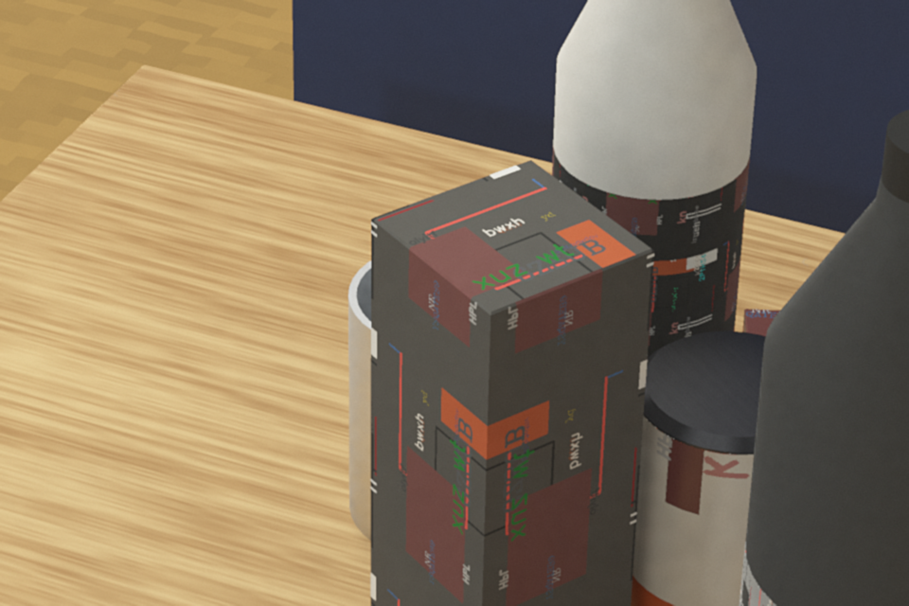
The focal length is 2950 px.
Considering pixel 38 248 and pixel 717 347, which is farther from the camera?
pixel 38 248

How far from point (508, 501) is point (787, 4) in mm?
576

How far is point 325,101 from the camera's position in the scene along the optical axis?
1.700 metres

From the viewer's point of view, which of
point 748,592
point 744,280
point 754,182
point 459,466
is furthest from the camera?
point 754,182

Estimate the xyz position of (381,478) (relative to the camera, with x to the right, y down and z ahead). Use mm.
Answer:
(-27, 65, 1088)

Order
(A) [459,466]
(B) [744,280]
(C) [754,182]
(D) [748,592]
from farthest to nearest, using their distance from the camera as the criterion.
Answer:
(C) [754,182] → (B) [744,280] → (A) [459,466] → (D) [748,592]

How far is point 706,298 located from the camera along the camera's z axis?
1147 millimetres

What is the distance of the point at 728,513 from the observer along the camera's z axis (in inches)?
42.24

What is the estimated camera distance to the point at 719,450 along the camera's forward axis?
1.058 m

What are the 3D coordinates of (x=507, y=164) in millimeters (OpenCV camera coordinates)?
(25, -66, 1415)

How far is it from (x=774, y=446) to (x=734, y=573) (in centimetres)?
20.8

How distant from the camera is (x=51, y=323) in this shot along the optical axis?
1300 mm

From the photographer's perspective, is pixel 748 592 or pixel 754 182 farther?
pixel 754 182

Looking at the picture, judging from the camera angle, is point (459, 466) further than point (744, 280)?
No

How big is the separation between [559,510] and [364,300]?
0.483 feet

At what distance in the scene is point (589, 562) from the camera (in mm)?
1080

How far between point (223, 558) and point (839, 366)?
0.379m

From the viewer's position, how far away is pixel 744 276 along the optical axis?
1339 mm

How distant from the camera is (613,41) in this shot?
3.586ft

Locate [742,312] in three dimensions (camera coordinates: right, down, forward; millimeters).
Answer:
(128, 4, 1316)

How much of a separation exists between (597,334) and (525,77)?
629 mm

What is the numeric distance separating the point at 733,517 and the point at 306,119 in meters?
0.444

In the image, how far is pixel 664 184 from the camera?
1109 millimetres
